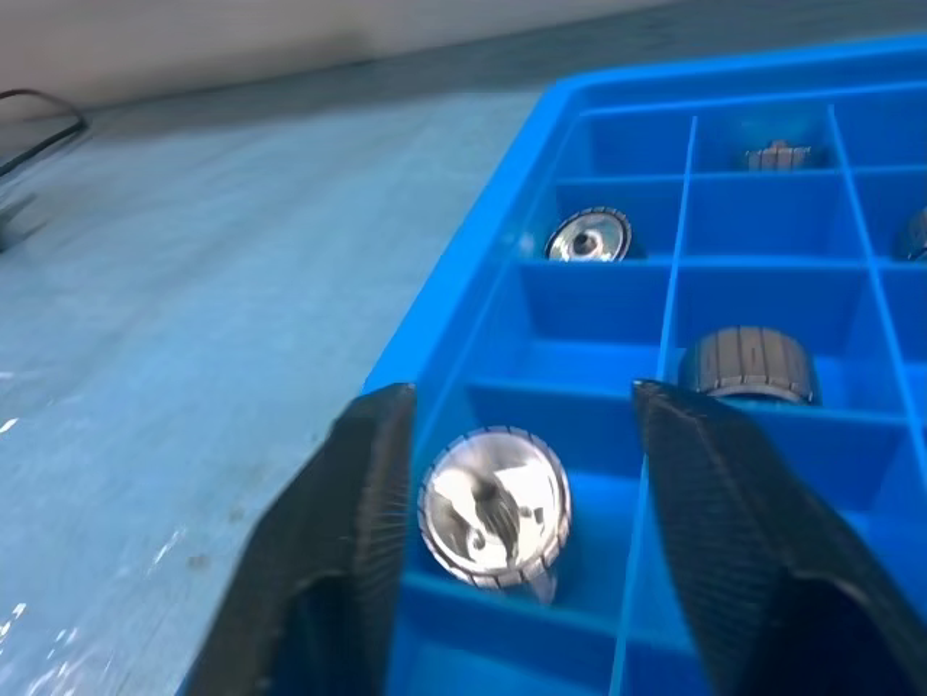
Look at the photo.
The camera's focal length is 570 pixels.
(1) is the roller thinner than 0.6 inches across
Format: JSON
Solution: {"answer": false}
